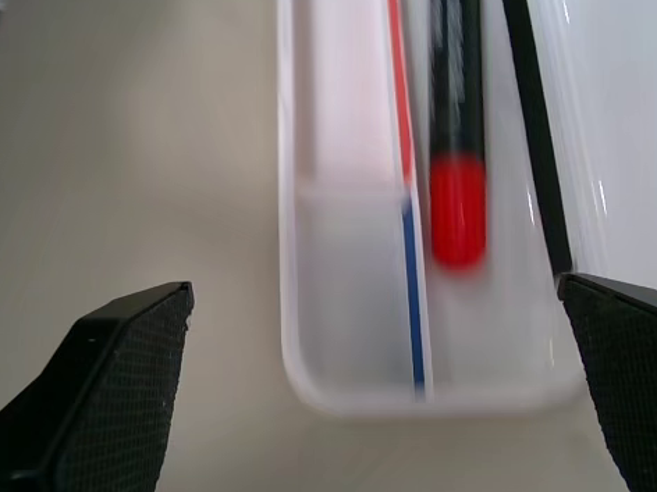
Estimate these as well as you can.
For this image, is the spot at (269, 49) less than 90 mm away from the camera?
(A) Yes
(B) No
(B)
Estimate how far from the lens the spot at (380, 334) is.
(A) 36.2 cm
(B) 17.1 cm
(B)
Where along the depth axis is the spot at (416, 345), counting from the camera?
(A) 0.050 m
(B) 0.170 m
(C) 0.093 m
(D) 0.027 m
(B)
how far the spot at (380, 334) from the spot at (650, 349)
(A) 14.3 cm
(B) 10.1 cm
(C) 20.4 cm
(B)
